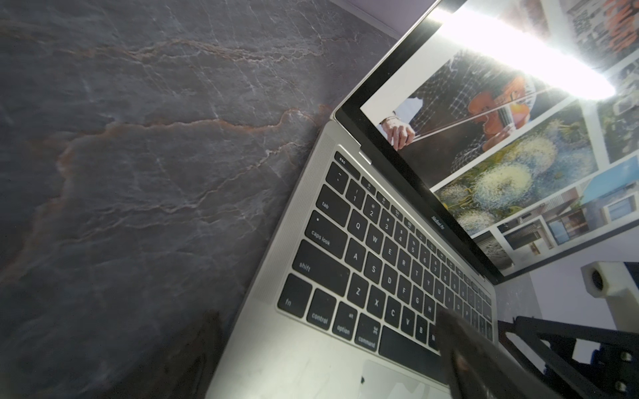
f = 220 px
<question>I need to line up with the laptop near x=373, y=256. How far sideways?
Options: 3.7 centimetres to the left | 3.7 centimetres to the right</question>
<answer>3.7 centimetres to the right</answer>
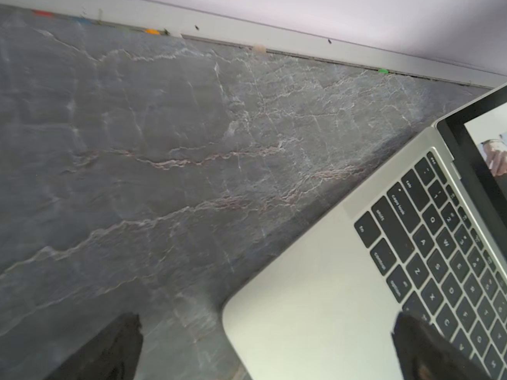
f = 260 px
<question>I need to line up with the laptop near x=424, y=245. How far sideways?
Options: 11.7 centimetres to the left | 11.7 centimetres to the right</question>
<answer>11.7 centimetres to the right</answer>
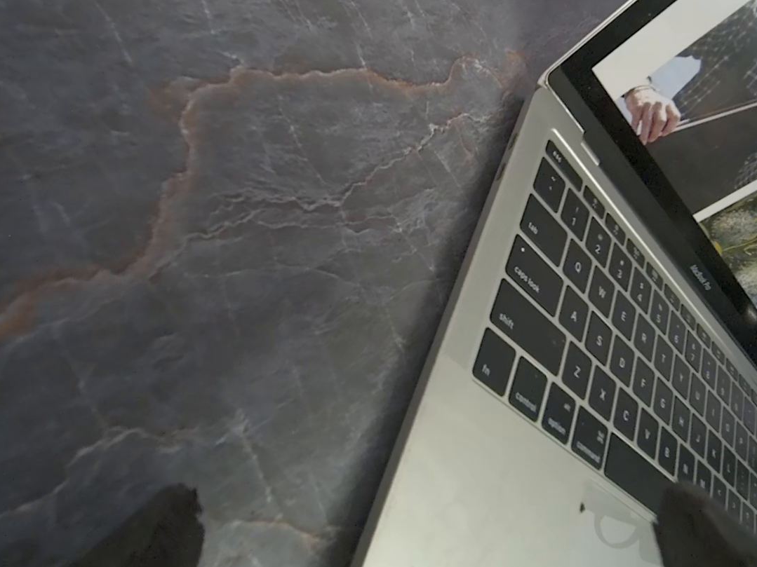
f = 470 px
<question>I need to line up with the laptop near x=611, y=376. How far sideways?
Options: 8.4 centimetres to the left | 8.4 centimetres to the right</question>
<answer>8.4 centimetres to the right</answer>
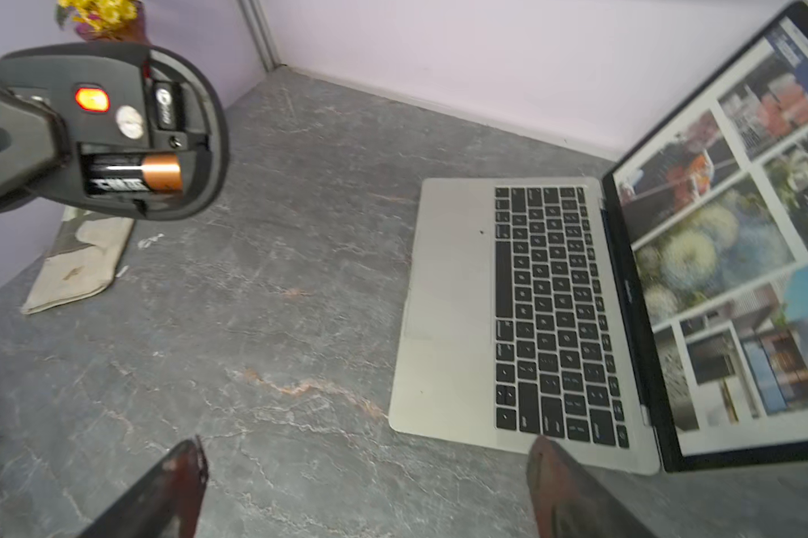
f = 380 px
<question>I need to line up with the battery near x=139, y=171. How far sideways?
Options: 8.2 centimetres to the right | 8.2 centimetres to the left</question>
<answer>8.2 centimetres to the left</answer>
